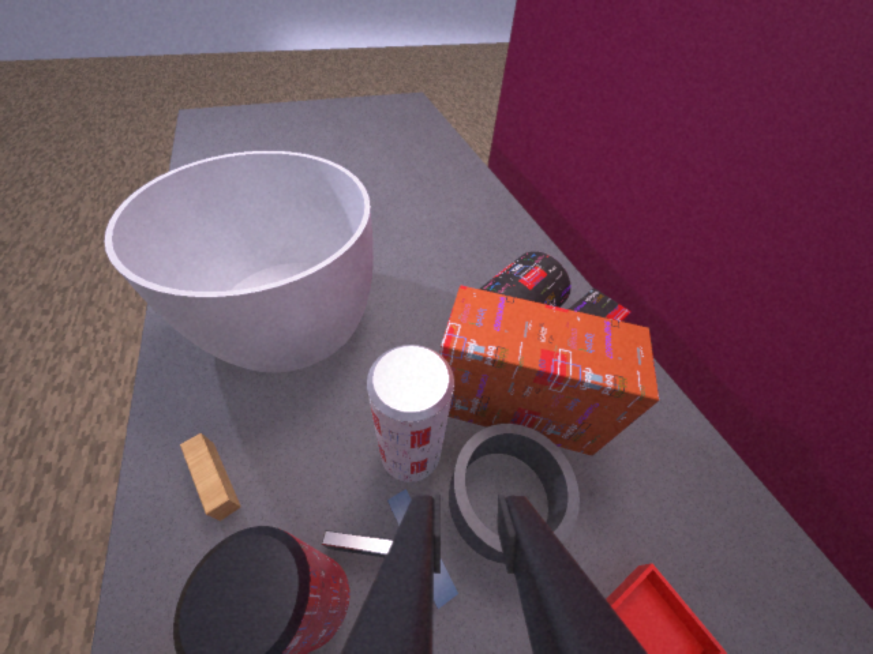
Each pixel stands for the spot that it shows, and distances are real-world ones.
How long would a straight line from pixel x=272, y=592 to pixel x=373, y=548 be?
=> 115 millimetres
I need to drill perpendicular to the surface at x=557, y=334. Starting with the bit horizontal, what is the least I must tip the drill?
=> 90°
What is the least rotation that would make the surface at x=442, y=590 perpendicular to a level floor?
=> 90°
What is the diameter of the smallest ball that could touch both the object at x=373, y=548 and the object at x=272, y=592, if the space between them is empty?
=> 5 millimetres
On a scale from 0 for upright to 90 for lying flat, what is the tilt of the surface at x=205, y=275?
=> 15°
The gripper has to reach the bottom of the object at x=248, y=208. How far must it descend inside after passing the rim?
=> 131 millimetres
